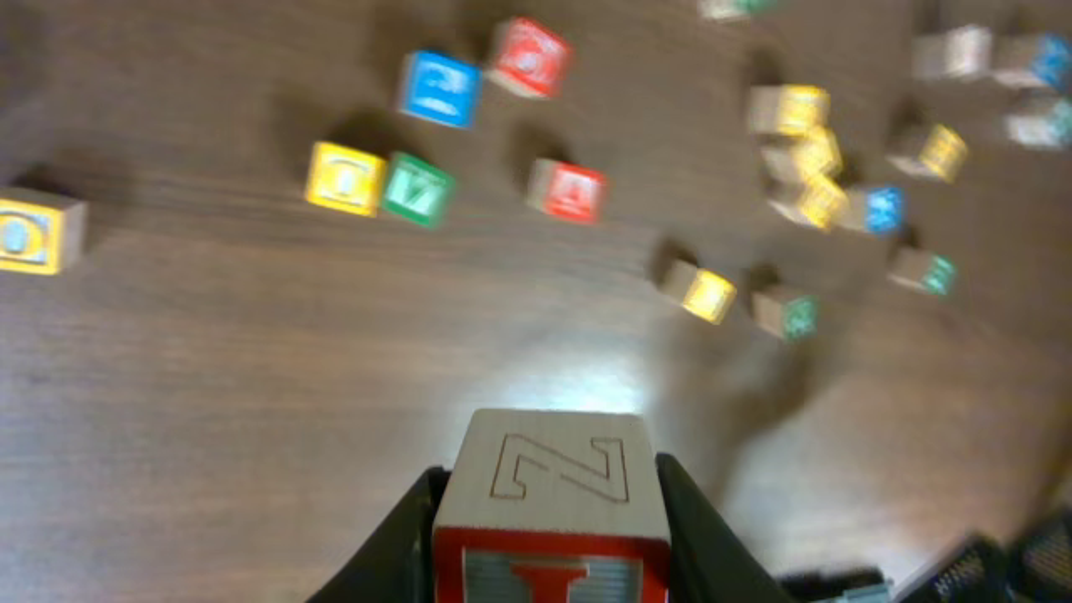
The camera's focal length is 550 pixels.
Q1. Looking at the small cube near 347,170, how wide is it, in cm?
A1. roughly 3.4cm

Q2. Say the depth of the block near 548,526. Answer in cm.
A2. Roughly 6.9cm.

